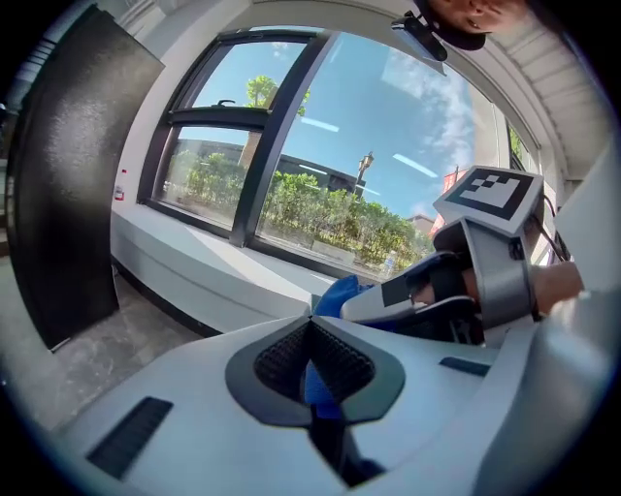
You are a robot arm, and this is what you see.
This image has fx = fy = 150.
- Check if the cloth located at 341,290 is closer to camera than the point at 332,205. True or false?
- True.
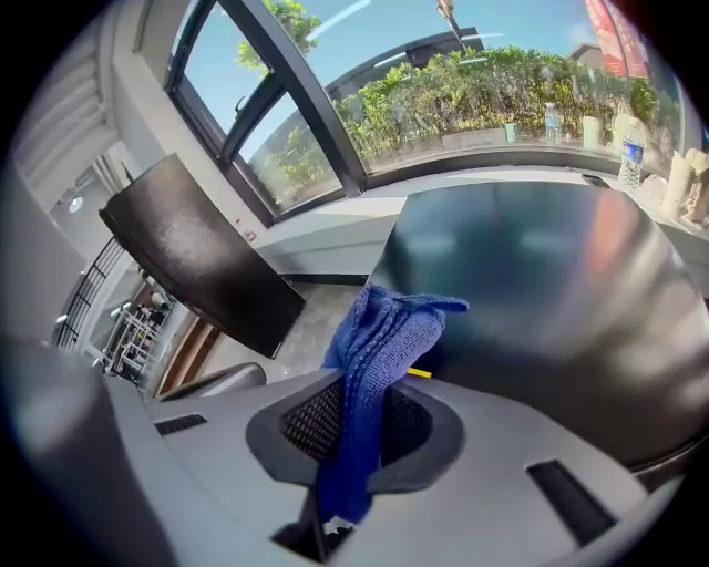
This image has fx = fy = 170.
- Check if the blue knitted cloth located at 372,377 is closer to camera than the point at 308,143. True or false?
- True.
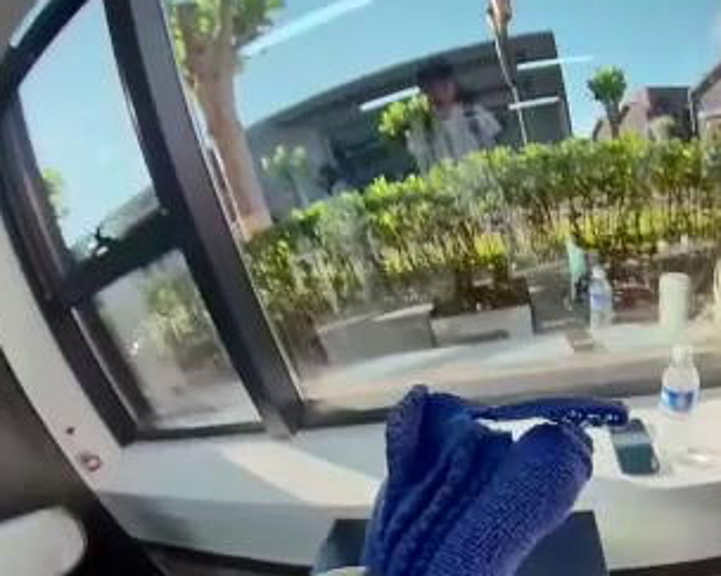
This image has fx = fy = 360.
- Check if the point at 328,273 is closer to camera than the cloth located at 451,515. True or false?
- False.
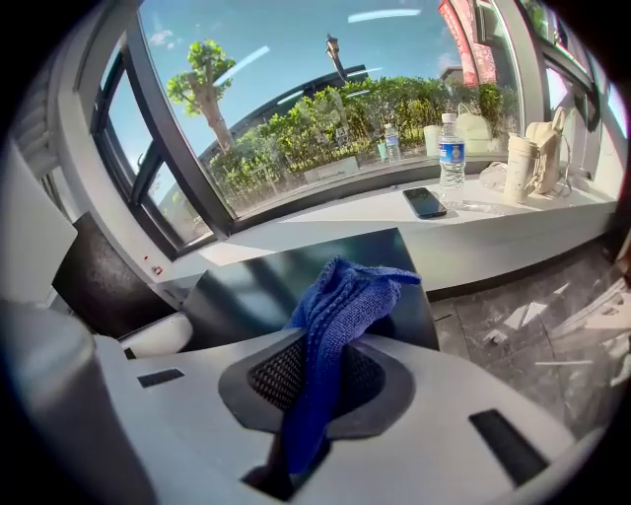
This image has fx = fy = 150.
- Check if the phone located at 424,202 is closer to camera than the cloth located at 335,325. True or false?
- False.
